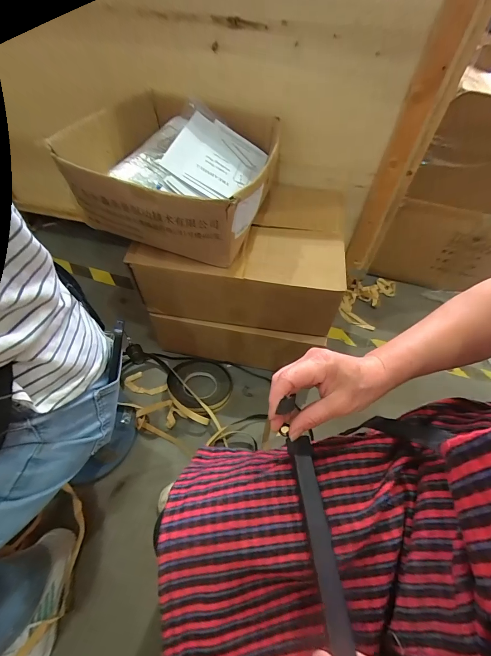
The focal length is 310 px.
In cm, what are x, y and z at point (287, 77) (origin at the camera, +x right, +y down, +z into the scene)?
(9.3, -54.8, 67.6)

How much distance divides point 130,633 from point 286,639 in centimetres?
47.0

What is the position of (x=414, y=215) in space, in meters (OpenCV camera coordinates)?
(0.486, -0.324, 0.887)

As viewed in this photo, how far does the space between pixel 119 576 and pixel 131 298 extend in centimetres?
71.6

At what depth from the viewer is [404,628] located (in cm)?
23.9

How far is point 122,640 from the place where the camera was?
0.545 meters

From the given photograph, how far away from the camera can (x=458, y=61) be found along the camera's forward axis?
22.14 inches

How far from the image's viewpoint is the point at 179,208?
0.506 metres

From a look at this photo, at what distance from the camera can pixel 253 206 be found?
1.875 feet

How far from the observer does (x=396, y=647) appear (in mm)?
240

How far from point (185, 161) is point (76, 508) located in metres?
0.732

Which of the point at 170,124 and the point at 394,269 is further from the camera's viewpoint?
the point at 394,269

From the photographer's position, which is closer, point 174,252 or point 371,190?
point 174,252

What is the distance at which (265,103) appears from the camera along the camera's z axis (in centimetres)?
75.9

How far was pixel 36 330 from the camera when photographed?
0.283m

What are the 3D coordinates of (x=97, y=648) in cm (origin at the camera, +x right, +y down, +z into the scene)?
(-25.5, 55.3, 53.1)

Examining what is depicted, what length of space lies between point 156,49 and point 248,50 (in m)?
0.218

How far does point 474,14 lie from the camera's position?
1.646 ft

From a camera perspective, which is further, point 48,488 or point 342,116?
point 342,116

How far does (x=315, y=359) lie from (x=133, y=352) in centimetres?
34.6

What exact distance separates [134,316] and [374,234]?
2.547 feet

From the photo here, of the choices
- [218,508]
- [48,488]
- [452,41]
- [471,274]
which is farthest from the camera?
[471,274]

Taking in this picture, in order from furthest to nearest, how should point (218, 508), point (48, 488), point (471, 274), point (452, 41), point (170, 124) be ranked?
point (471, 274) → point (170, 124) → point (452, 41) → point (48, 488) → point (218, 508)
